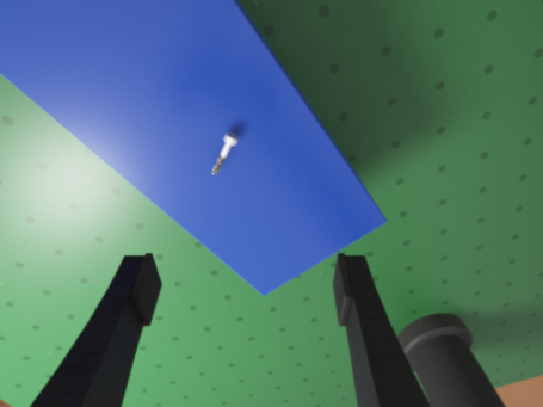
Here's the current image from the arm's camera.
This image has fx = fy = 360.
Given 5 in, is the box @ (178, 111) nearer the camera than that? No.
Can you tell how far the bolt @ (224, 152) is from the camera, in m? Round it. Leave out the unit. 0.20
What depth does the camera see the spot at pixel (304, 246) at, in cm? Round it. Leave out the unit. 25
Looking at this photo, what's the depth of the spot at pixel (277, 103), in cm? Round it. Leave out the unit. 19
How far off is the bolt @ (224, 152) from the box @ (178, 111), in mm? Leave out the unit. 32
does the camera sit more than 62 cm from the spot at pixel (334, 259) No.
